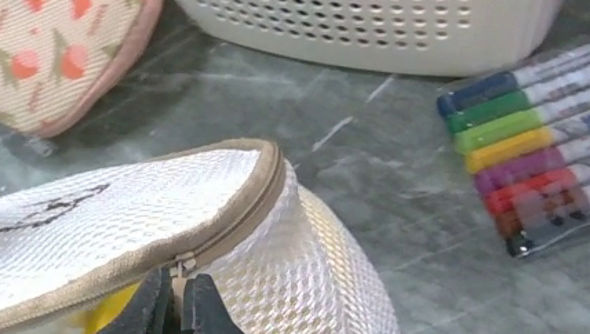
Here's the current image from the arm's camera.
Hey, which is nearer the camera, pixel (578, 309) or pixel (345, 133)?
pixel (578, 309)
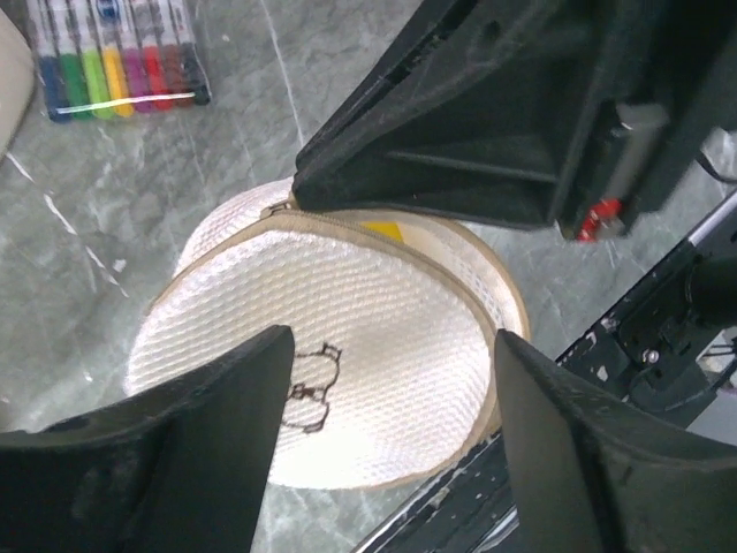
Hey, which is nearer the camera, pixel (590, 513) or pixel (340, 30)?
pixel (590, 513)
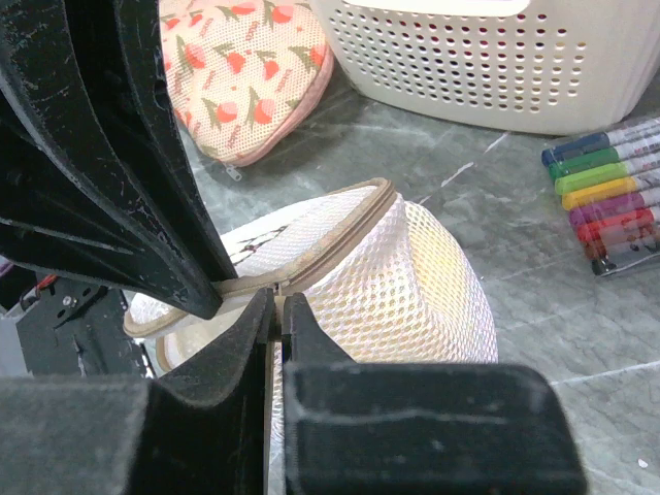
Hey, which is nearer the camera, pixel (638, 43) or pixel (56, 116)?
pixel (56, 116)
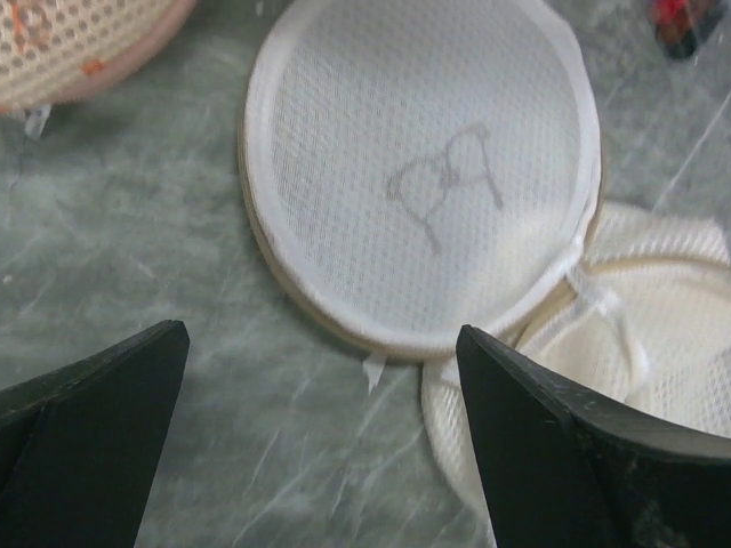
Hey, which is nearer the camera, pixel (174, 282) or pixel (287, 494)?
pixel (174, 282)
